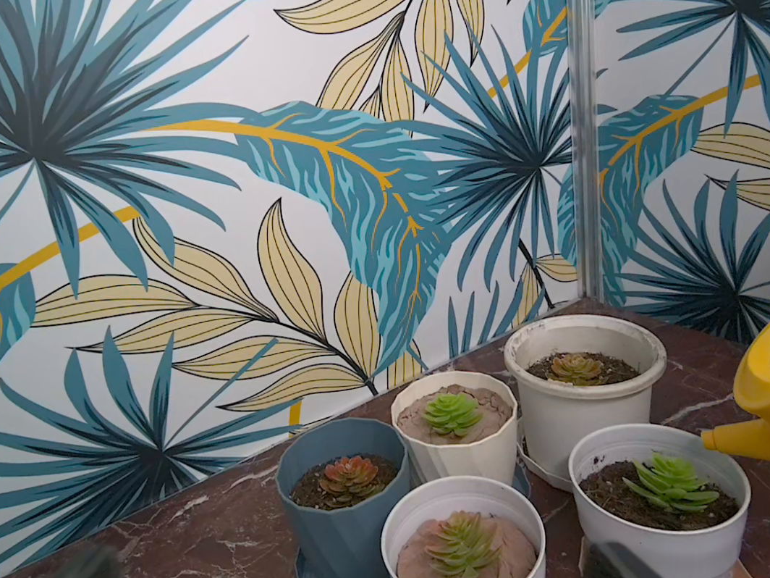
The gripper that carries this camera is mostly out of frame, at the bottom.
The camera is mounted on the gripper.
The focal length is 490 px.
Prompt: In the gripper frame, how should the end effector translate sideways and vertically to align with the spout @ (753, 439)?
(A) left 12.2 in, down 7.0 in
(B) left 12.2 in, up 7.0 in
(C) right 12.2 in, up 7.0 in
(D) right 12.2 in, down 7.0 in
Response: D

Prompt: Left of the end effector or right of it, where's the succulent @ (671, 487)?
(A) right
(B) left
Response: A

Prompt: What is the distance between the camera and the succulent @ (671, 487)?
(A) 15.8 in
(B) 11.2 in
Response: A

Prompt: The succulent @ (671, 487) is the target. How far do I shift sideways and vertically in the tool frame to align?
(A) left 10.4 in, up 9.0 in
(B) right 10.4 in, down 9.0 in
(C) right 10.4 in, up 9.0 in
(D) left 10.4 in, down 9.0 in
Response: B

